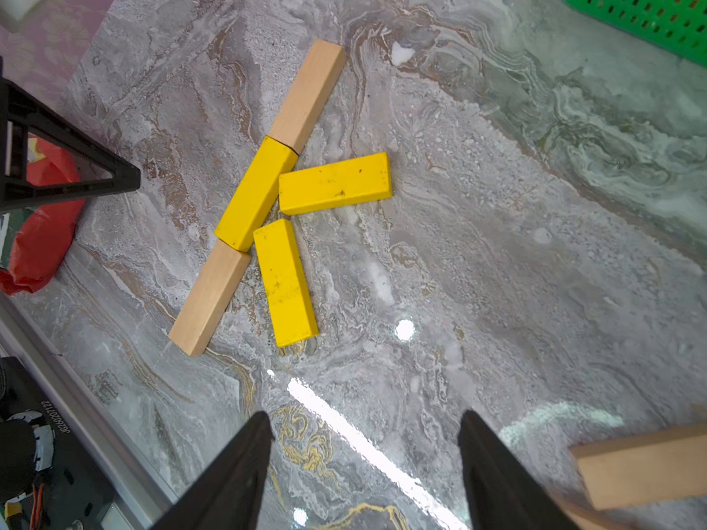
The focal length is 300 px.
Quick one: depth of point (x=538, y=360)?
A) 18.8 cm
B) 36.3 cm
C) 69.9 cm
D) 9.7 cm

A)

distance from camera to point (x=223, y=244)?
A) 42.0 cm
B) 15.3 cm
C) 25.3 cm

C)

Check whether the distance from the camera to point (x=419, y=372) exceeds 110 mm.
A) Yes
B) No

A)

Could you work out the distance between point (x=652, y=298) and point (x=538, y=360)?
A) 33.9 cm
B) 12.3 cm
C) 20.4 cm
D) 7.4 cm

D)

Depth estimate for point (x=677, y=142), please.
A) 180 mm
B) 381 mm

A)

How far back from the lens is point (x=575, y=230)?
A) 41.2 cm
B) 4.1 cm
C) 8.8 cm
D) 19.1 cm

D)

